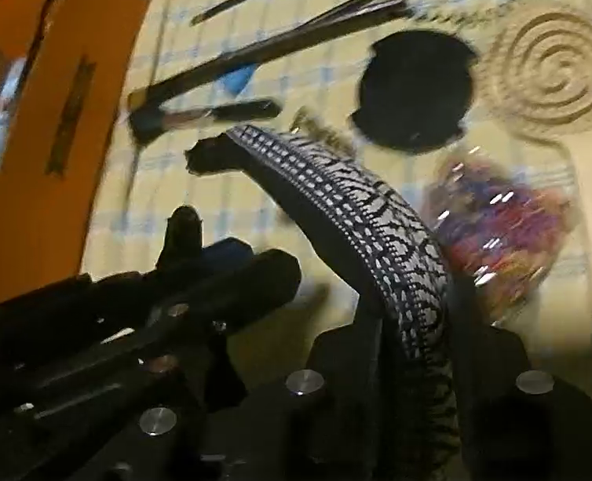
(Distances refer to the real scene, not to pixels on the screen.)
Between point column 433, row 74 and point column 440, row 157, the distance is 2.1 inches.
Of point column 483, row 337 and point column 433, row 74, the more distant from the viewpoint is point column 433, row 74.
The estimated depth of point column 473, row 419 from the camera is 2.9 inches.
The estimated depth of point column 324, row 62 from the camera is 11.6 inches.
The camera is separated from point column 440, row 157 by 9.7 inches.
